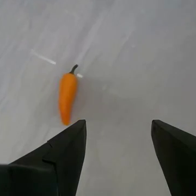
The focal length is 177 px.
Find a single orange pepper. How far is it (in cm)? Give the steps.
Pixel: (67, 97)
Endpoints: (63, 123), (70, 71)
Size in the image = √((70 − 63)² + (123 − 71)²) = 52 px
Physical size ≈ 5.5 cm
Depth = focal length × physical size ÷ size in the image = 177 × 5.5 ÷ 52 = 18.7 cm
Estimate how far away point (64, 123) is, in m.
0.190
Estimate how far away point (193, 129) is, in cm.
20.8
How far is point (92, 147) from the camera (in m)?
0.197
